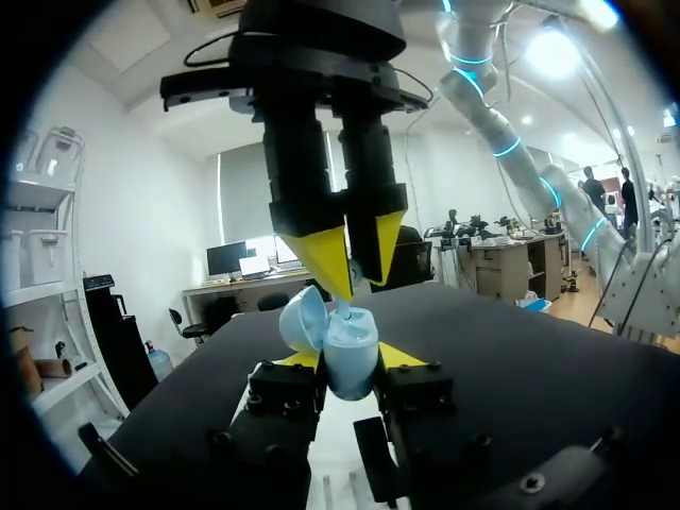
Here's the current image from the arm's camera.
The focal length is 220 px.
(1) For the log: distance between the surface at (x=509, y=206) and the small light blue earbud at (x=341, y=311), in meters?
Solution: 3.52 m.
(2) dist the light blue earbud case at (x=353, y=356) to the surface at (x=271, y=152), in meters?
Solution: 0.09 m.
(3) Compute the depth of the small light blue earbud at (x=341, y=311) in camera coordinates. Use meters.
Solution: 0.10 m.
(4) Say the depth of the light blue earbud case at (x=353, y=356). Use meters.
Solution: 0.09 m.
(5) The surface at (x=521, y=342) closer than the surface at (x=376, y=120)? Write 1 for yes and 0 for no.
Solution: 0
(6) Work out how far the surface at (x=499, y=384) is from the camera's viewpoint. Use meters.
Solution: 0.17 m.
